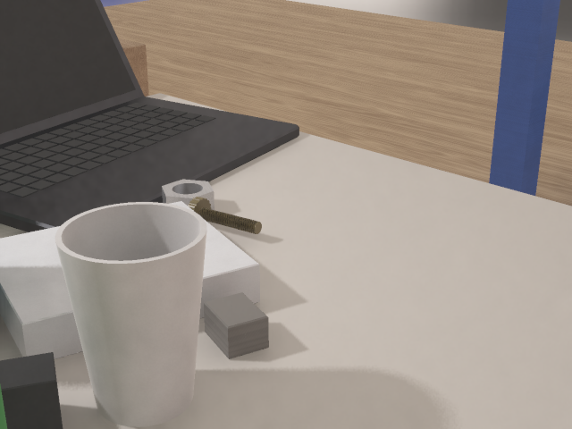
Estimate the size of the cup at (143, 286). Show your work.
Real span ≈ 11.4 cm
Edge pixels: (123, 203), (176, 416)
Span in pixels = √((176 − 123)² + (416 − 203)²) = 219 px
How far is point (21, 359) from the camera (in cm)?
42.5
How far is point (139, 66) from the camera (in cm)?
308.1
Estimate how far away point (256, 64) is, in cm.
429.6
